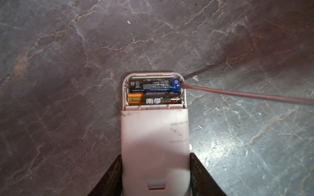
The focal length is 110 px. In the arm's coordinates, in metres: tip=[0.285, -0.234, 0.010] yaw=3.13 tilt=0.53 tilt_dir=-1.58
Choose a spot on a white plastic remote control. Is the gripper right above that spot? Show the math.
White plastic remote control: pixel (154, 135)
Going straight down, the gripper lands at: (154, 161)
Gap right in the picture ≈ 0.000 m
Gap up in the picture ≈ 0.023 m
Picture right, in the arm's axes = (cos(yaw), sin(yaw)) = (cos(3.13), sin(3.13)) = (-1.000, 0.012)
Picture up, in the arm's axes = (-sin(yaw), cos(yaw)) = (-0.012, -1.000)
Move = gap right · picture right + gap up · picture up = 0.000 · (-1.000, 0.012) + 0.023 · (-0.012, -1.000) = (0.000, -0.023) m
Goal = tip + move = (0.285, -0.234) + (0.000, -0.023) = (0.285, -0.257) m
Length of the move = √(0.000² + (-0.023)²) = 0.023 m
Lined up (within 0.02 m)? 0.023 ≥ 0.02, so no
